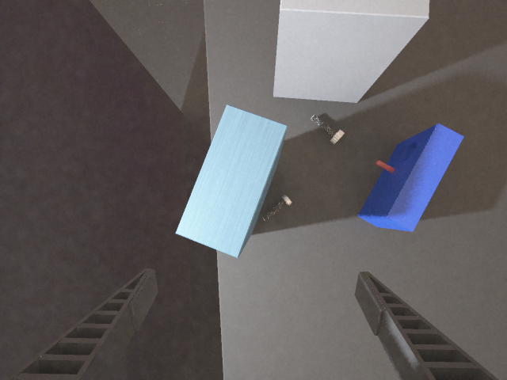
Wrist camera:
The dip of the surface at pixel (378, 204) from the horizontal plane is 90°.
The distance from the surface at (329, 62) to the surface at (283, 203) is 17.0 centimetres.
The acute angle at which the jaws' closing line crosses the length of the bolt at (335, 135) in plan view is 41°.
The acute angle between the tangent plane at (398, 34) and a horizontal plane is 90°.
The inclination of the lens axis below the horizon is 84°.
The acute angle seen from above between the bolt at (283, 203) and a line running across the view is 39°.
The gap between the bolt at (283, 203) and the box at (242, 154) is 0.5 centimetres.
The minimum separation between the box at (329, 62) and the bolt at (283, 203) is 13.7 centimetres.
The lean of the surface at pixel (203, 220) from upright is 90°.
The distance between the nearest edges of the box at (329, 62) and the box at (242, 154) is 9.3 centimetres.
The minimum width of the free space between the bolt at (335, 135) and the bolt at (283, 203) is 9.4 centimetres.
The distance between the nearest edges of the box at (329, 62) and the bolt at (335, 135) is 2.5 centimetres.
